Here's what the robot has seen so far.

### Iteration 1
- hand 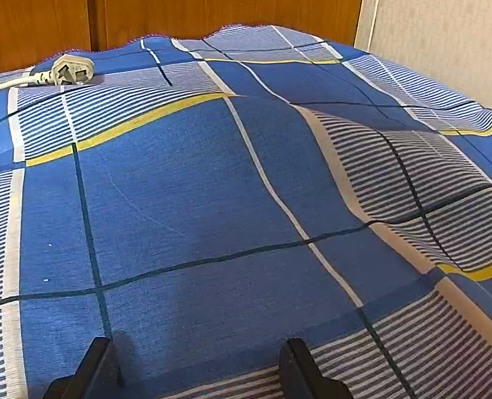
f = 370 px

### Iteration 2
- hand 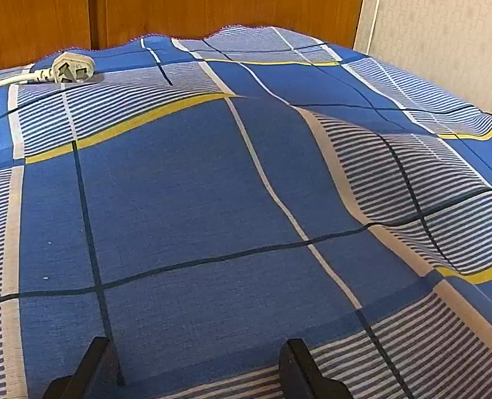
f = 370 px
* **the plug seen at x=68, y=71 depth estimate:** 27 centimeters
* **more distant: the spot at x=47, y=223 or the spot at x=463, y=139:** the spot at x=463, y=139
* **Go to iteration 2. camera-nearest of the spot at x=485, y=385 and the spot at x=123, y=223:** the spot at x=485, y=385
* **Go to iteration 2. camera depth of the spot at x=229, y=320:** 13 centimeters
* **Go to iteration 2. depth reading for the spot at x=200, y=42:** 42 centimeters
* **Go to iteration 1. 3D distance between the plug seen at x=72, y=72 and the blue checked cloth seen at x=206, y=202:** 19 centimeters
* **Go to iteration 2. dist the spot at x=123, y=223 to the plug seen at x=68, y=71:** 19 centimeters
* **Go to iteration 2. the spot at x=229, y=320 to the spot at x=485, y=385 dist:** 10 centimeters
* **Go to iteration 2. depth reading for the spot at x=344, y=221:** 19 centimeters
